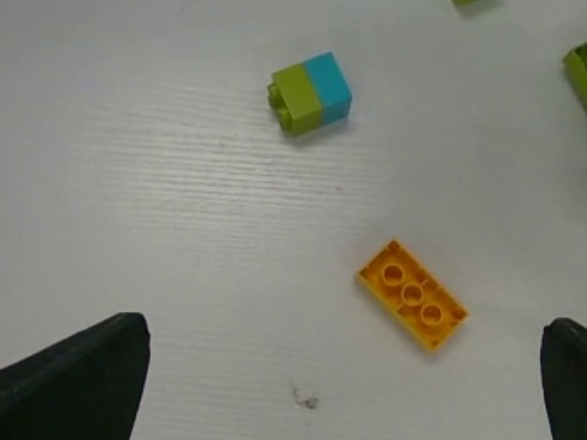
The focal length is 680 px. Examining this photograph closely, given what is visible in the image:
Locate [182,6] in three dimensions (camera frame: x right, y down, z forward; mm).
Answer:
(-69, -135, 442)

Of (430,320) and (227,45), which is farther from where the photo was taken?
(227,45)

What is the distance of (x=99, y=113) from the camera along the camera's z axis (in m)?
0.43

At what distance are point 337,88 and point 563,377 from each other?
0.966 ft

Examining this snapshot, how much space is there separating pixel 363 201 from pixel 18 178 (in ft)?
0.67

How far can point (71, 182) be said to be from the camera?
1.363 feet

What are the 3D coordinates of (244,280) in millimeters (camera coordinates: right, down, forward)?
(-28, 36, 403)

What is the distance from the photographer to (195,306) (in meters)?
0.40

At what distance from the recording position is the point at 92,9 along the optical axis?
1.447 ft

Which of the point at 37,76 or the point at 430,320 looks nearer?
the point at 430,320

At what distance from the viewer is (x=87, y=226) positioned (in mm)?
410

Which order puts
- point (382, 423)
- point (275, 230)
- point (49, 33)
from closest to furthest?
point (382, 423) < point (275, 230) < point (49, 33)

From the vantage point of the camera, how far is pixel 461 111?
430 millimetres

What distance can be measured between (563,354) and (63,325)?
329 millimetres

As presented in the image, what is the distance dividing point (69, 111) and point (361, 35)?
187 mm

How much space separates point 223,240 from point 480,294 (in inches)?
6.26

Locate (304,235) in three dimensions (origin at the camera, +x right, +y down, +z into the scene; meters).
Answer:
(0.007, 0.010, 0.410)

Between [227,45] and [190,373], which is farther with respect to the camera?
[227,45]

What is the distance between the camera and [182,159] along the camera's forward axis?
419 mm

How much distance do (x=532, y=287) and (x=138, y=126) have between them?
26.0cm

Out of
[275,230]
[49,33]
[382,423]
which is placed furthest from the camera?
[49,33]

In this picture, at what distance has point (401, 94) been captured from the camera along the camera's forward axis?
432mm

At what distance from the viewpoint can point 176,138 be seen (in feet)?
1.39
